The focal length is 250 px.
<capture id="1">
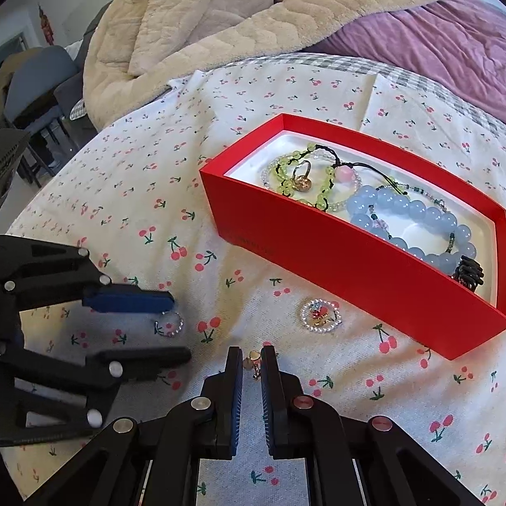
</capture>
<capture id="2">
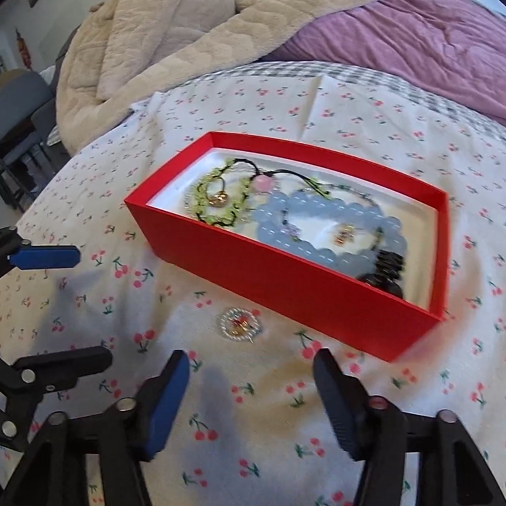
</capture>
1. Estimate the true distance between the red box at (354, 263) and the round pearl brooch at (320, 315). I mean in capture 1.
3.9 cm
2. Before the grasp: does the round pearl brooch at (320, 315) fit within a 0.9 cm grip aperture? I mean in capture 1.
no
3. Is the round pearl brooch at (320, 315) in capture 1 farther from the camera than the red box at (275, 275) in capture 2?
yes
